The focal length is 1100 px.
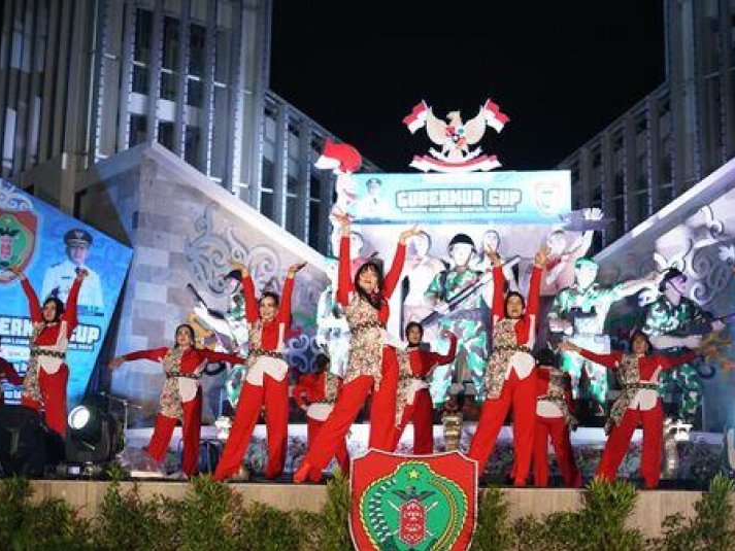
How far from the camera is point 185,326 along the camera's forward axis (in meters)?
7.54

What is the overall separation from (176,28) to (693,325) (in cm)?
1133

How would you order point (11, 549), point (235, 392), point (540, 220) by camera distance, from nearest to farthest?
point (11, 549) → point (235, 392) → point (540, 220)

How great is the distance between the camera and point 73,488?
18.9 feet

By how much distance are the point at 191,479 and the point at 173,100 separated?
1411cm

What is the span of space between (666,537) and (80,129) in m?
12.4

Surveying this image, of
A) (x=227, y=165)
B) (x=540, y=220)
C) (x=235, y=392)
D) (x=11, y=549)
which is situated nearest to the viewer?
(x=11, y=549)

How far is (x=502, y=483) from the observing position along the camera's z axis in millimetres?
6591

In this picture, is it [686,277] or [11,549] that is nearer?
[11,549]

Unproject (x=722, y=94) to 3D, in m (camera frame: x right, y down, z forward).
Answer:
(5.75, -2.94, 17.75)

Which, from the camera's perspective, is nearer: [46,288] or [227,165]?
[46,288]

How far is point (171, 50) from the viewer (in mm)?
18919

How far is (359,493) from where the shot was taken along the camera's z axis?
5105mm

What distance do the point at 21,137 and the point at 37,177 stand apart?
8.81ft

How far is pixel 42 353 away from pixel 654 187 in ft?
43.4

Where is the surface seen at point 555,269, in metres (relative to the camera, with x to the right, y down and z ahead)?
(2.10, -0.07, 12.25)

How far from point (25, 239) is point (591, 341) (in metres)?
5.91

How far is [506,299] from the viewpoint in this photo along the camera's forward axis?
21.6 feet

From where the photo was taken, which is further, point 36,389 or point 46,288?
point 46,288

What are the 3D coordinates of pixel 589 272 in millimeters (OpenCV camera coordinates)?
(2334, -33, 11531)

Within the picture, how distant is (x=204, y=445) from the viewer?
27.3 feet

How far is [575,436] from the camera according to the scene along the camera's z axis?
986 cm

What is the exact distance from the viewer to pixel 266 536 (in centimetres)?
521
